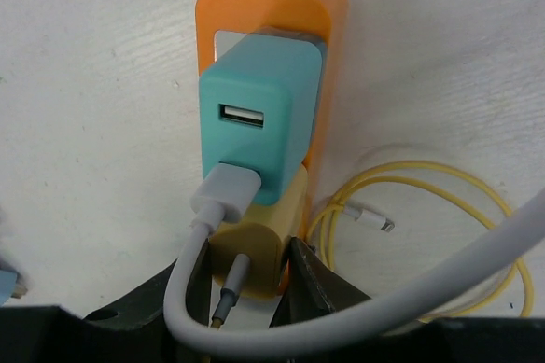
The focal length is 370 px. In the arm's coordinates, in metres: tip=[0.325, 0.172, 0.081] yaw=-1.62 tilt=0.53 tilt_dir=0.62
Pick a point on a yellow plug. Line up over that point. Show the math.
Yellow plug: at (266, 229)
Where the gripper would land: (250, 246)
Offset right in the image: about 0.012 m
Offset up in the image: about 0.021 m
Image right, in the arm's axes = (cos(yaw), sin(yaw)) = (cos(-1.62), sin(-1.62)) = (-0.049, -0.999)
Image up, in the arm's axes = (-sin(yaw), cos(yaw)) = (0.999, -0.049)
Move = offset right * image right + offset up * image up = 0.012 * (-0.049, -0.999) + 0.021 * (0.999, -0.049) = (0.020, -0.013) m
Goal = tip + move = (0.325, 0.172) + (0.020, -0.013) = (0.345, 0.159) m
Distance to move = sqrt(0.020^2 + (-0.013)^2) = 0.024 m
Lined up before the move (within 0.02 m)? 0.024 >= 0.02, so no
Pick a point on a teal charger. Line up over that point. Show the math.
Teal charger: at (259, 90)
Where the gripper would land: (250, 246)
Offset right in the image: about 0.011 m
Offset up in the image: about 0.066 m
Image right, in the arm's axes = (cos(yaw), sin(yaw)) = (cos(-1.62), sin(-1.62)) = (-0.049, -0.999)
Image up, in the arm's axes = (-sin(yaw), cos(yaw)) = (0.999, -0.049)
Move = offset right * image right + offset up * image up = 0.011 * (-0.049, -0.999) + 0.066 * (0.999, -0.049) = (0.065, -0.014) m
Goal = tip + move = (0.325, 0.172) + (0.065, -0.014) = (0.390, 0.158) m
Distance to move = sqrt(0.065^2 + (-0.014)^2) = 0.066 m
Lined up before the move (within 0.02 m)? 0.066 >= 0.02, so no
